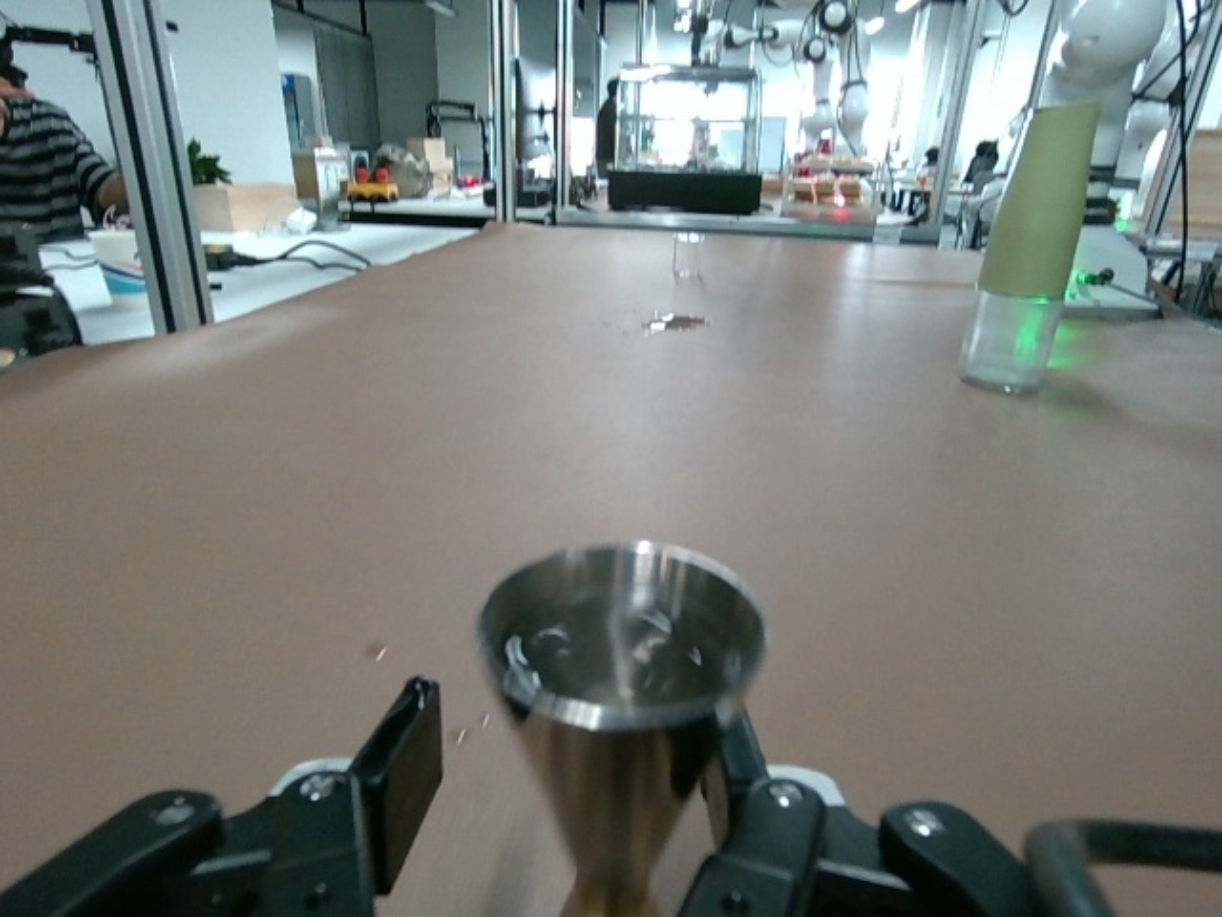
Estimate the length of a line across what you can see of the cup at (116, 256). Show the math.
Actual span ≈ 8.8 cm
Edge pixels: (111, 229), (128, 306)
Apparent span = sqrt((128 - 111)^2 + (306 - 229)^2) = 79 px
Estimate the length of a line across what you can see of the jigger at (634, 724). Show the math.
Actual span ≈ 4.3 cm
Edge pixels: (529, 757), (741, 692)
Apparent span = sqrt((741 - 529)^2 + (757 - 692)^2) = 222 px
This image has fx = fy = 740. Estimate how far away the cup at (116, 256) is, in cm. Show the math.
Distance from the camera = focal length * actual span / apparent span = 740 * 8.8 / 79 = 82.4 cm
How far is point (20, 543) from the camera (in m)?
0.361
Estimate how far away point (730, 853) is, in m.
0.108
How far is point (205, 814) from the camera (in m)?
0.111
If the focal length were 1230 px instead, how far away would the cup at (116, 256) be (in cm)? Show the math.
Distance from the camera = focal length * actual span / apparent span = 1230 * 8.8 / 79 = 137.0 cm
